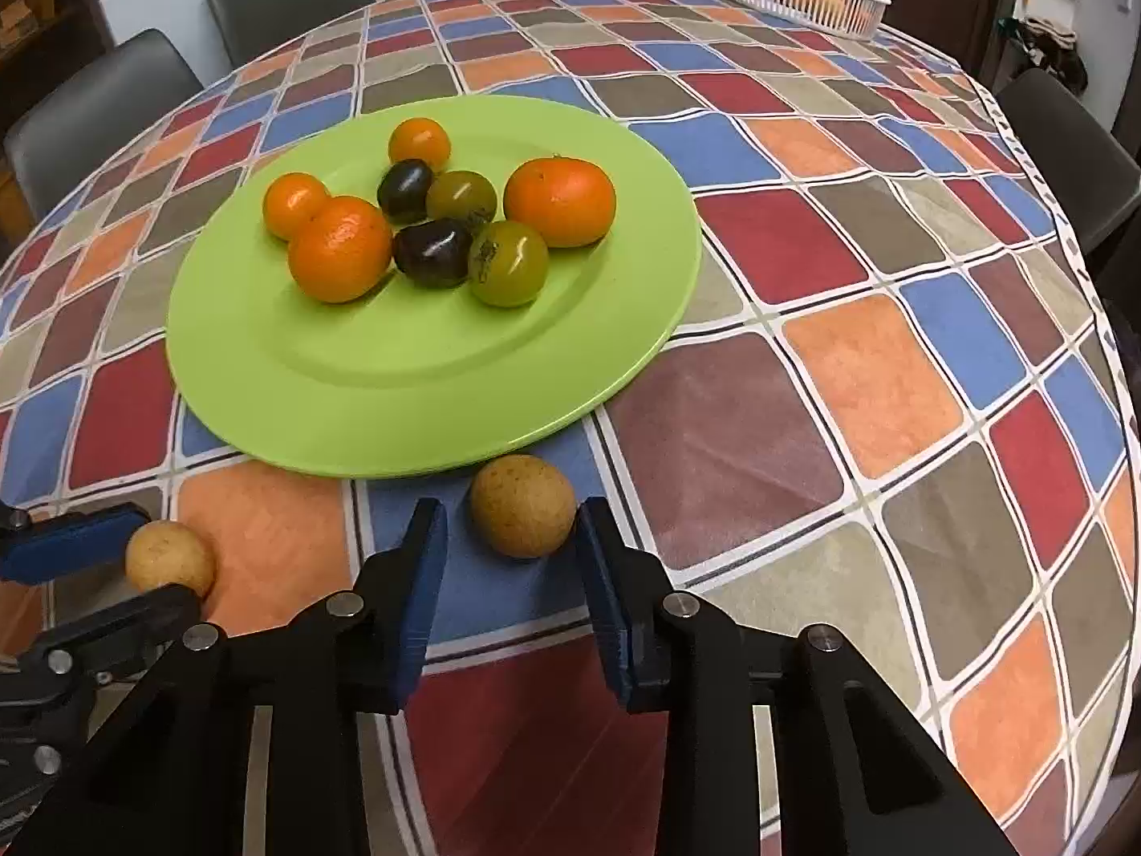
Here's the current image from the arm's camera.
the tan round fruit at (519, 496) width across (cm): 3
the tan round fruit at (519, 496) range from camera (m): 0.12
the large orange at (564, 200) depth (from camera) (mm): 160
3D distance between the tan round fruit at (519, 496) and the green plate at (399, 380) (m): 0.06
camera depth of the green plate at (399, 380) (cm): 15
